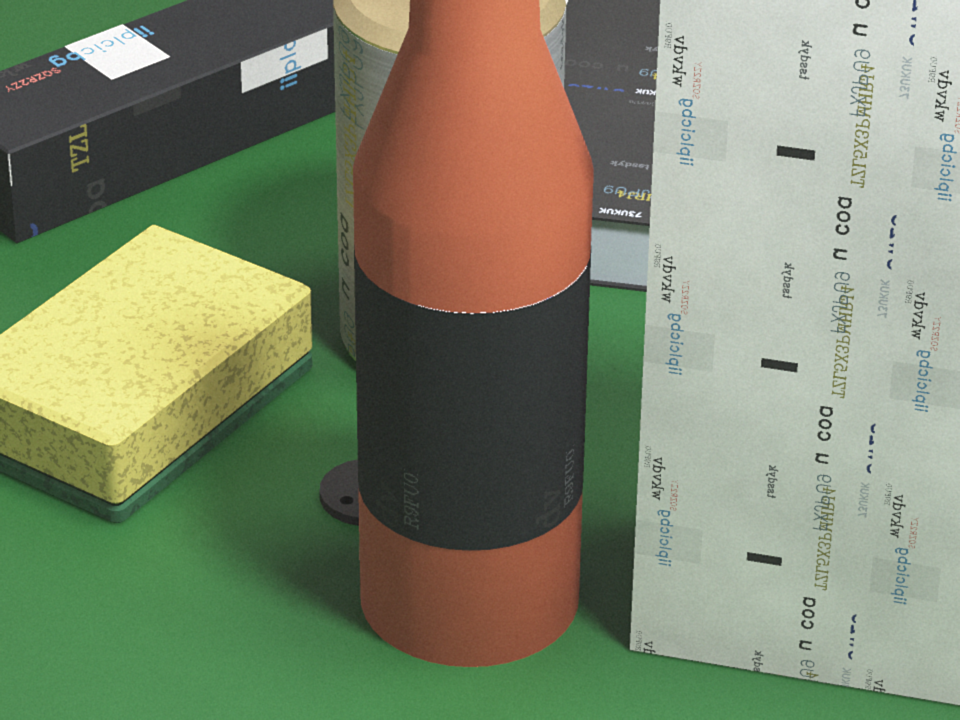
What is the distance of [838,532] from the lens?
32.23 inches

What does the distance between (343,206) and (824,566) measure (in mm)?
195

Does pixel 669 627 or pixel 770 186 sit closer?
pixel 770 186

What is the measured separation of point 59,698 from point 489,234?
0.178 m

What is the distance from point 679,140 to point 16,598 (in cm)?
23.8

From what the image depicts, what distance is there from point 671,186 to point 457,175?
2.03 inches

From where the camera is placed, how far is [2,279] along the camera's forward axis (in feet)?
3.282

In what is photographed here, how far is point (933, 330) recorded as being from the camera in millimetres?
776

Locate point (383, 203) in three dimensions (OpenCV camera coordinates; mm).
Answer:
(-24, -38, 780)

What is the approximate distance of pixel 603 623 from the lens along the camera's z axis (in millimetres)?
868

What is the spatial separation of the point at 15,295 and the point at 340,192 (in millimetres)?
123

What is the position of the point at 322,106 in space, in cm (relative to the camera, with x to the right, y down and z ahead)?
(-5.3, -8.5, 107.7)

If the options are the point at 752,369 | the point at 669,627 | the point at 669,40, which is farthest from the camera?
the point at 669,627

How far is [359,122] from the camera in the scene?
90.7 cm

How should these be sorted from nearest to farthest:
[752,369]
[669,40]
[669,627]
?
[669,40] < [752,369] < [669,627]

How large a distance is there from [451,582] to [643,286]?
0.190 m

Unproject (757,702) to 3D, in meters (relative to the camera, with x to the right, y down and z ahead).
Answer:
(0.073, 0.090, 0.843)

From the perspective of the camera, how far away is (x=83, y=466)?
89.6 centimetres

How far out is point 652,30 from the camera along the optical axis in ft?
3.541

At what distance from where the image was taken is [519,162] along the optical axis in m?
0.770

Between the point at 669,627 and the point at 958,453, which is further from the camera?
the point at 669,627

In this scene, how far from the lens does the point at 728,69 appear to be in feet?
2.456
